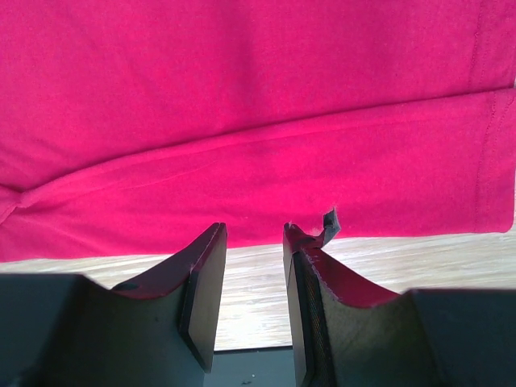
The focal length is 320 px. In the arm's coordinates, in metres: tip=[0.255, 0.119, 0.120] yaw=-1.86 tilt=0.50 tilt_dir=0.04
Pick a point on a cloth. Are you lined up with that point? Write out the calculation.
Cloth: pixel (160, 120)
Where the gripper would land: (279, 163)
Offset right in the image ~ -0.095 m
Offset up in the image ~ 0.030 m
Image right, in the arm's axes = (cos(yaw), sin(yaw)) = (cos(-1.86), sin(-1.86)) = (-0.285, -0.958)
Image up, in the arm's axes = (-sin(yaw), cos(yaw)) = (0.958, -0.285)
Move = offset right * image right + offset up * image up = -0.095 * (-0.285, -0.958) + 0.030 * (0.958, -0.285) = (0.056, 0.082) m
Goal = tip + move = (0.255, 0.119) + (0.056, 0.082) = (0.311, 0.201) m
Distance to move = sqrt(0.056**2 + 0.082**2) = 0.099 m
Lined up (within 0.02 m)? 0.099 >= 0.02, so no
